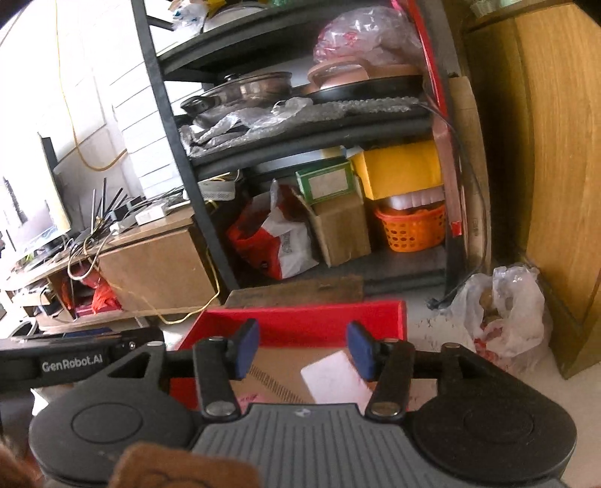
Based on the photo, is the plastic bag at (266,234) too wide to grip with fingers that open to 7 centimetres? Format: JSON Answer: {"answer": true}
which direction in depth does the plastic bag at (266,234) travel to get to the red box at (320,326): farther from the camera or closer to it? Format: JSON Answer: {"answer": "closer"}
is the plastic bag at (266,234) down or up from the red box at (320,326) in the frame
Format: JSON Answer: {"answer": "up"}
